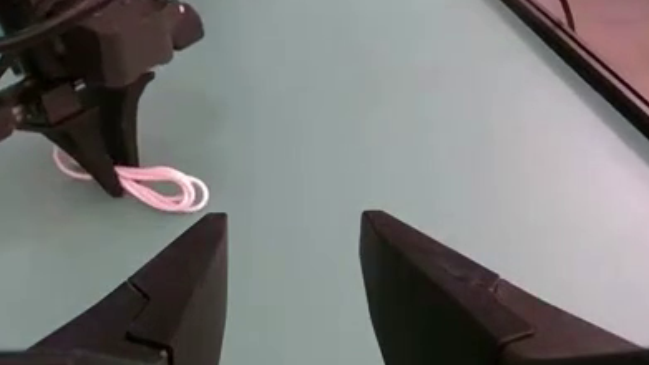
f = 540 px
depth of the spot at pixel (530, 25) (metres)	0.575
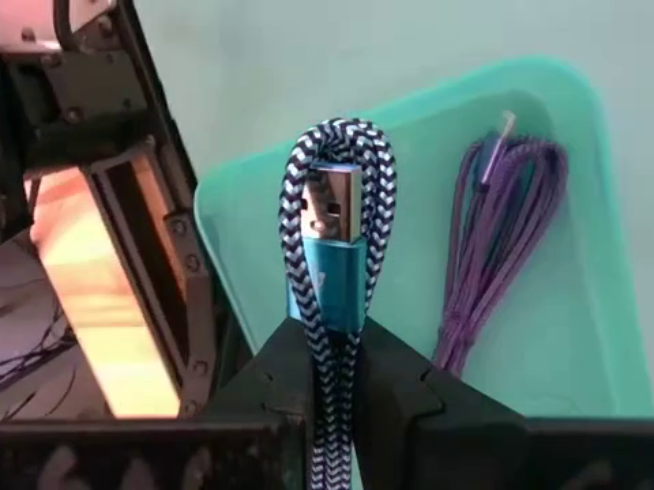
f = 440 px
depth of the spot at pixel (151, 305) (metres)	0.270
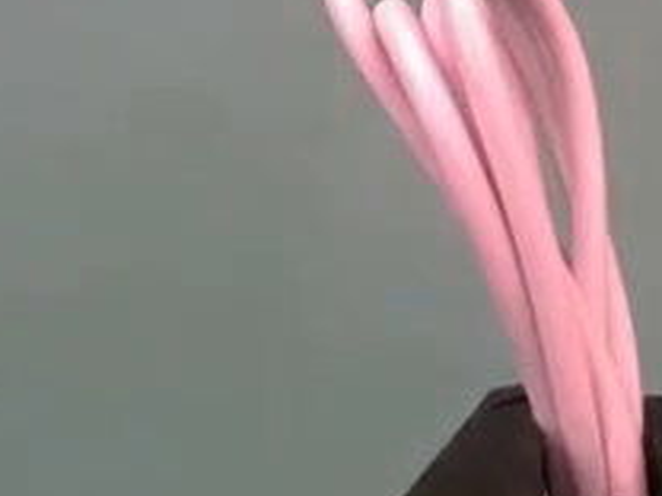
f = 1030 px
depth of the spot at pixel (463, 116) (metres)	0.094
